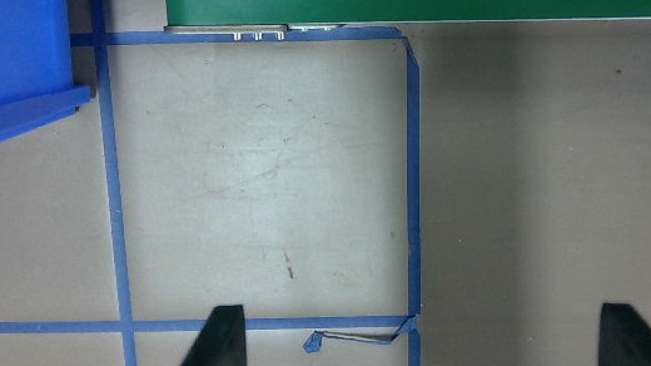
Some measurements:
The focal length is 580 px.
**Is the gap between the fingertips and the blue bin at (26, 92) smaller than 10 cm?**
no

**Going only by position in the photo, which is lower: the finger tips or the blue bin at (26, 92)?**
the finger tips

